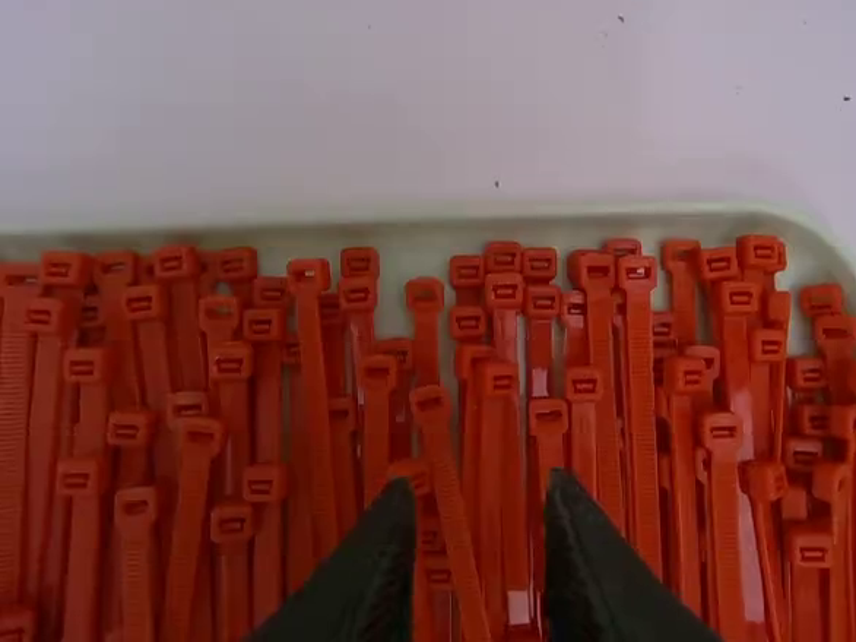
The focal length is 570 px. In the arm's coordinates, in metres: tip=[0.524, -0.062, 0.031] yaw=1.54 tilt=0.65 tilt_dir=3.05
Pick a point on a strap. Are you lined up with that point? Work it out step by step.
Strap: at (430, 401)
Where the gripper would land, going straight down: (474, 474)
Offset right in the image ~ -0.011 m
Offset up in the image ~ 0.018 m
Image right, in the arm's axes = (cos(yaw), sin(yaw)) = (cos(1.54), sin(1.54)) = (0.031, 1.000)
Image up, in the arm's axes = (-sin(yaw), cos(yaw)) = (-1.000, 0.031)
Move = offset right * image right + offset up * image up = -0.011 * (0.031, 1.000) + 0.018 * (-1.000, 0.031) = (-0.018, -0.010) m
New position = tip + move = (0.524, -0.062) + (-0.018, -0.010) = (0.506, -0.072) m
Distance to move = sqrt((-0.018)**2 + (-0.010)**2) = 0.021 m
Lined up (within 0.02 m)? 0.021 >= 0.02, so no
